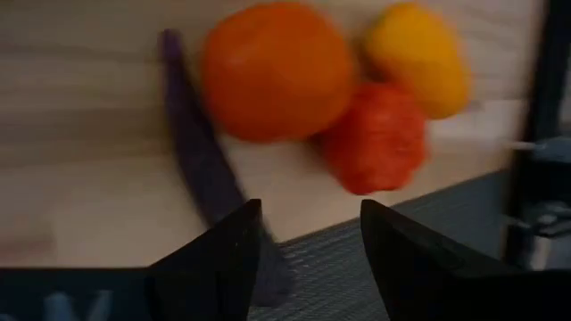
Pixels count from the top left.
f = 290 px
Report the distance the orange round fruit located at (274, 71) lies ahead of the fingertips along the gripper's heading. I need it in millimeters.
~23 millimeters
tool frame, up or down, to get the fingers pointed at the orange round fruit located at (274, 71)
Up
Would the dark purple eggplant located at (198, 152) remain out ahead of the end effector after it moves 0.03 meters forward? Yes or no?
Yes
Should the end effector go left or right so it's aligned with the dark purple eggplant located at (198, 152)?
Left
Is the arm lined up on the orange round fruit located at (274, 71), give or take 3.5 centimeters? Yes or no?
No
